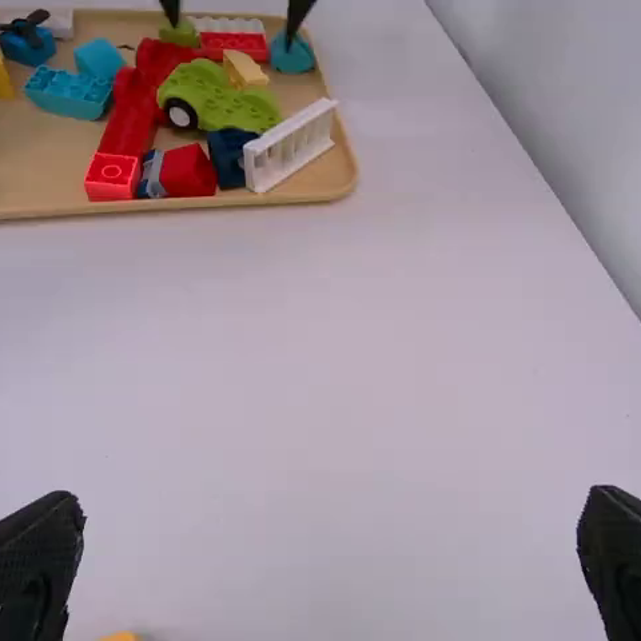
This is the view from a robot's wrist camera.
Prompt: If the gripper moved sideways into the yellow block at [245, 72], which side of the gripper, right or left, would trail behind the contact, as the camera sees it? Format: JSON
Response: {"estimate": "right"}

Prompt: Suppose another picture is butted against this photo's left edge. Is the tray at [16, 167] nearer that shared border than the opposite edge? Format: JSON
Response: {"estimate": "yes"}

